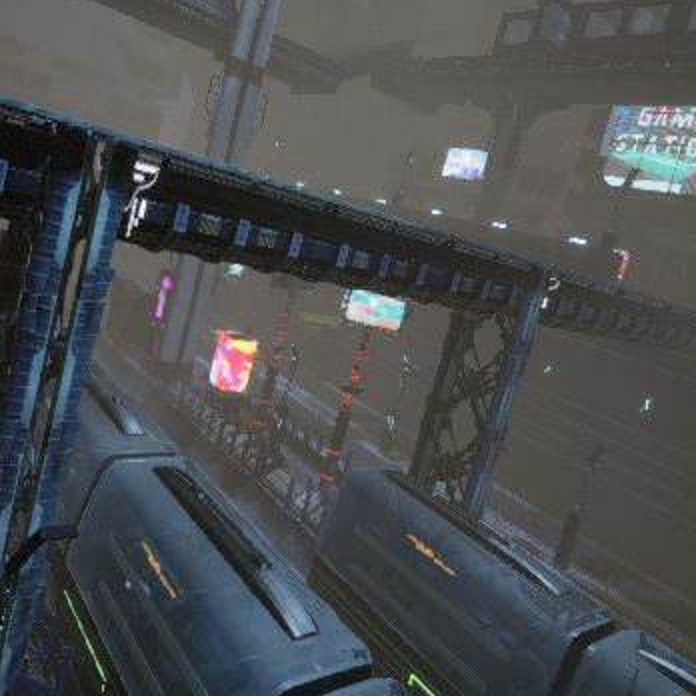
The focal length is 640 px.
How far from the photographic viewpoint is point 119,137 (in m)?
10.8

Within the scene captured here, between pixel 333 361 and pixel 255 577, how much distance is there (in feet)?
122

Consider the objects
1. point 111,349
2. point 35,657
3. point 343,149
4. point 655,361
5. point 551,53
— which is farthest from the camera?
point 343,149

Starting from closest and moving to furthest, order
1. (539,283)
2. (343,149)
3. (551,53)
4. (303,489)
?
1. (539,283)
2. (303,489)
3. (551,53)
4. (343,149)

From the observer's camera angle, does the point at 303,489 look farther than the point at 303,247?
Yes

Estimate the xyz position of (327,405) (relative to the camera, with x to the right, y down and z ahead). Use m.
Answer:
(-1.25, 3.61, 42.85)

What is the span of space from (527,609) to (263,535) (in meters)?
11.4

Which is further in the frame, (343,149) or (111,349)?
(343,149)

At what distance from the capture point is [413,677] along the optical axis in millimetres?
16125

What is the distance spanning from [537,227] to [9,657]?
48.6 metres

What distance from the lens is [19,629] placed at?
1331 cm

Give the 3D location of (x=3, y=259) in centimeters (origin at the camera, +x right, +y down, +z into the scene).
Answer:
(-697, -187, 1336)

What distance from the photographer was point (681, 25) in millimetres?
30060

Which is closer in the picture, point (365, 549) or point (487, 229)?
point (365, 549)

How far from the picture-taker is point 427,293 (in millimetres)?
17445

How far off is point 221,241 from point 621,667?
12731 mm

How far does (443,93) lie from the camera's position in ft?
153

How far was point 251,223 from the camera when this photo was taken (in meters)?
14.2

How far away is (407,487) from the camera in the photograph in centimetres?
1830

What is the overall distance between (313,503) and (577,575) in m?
11.6

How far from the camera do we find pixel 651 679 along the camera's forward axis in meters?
21.1

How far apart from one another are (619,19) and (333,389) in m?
30.5

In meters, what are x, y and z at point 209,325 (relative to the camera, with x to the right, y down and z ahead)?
(-11.50, -2.16, 54.59)
